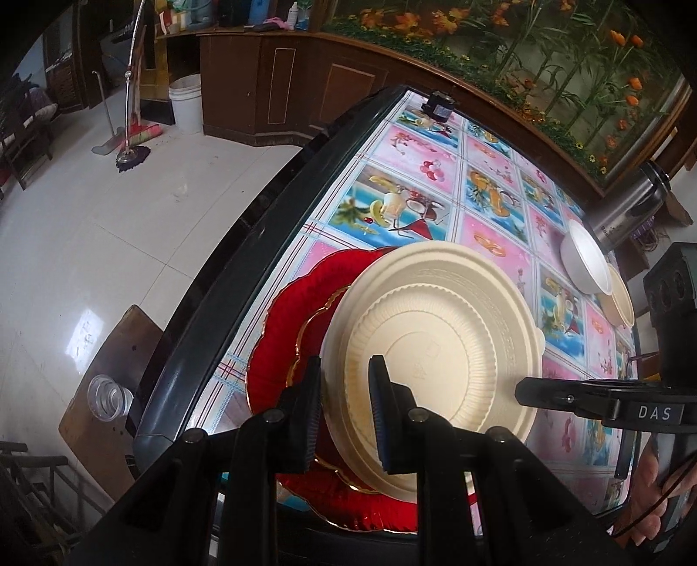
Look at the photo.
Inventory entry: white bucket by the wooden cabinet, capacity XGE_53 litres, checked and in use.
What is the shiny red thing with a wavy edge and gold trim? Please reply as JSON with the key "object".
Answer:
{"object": "plate"}
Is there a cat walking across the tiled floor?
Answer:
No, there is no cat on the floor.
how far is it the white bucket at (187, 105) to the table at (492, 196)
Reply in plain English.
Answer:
Just about 1745 mm.
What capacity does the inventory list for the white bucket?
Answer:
XGE_53 litres
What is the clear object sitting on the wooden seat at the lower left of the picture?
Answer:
A glass jar or cup
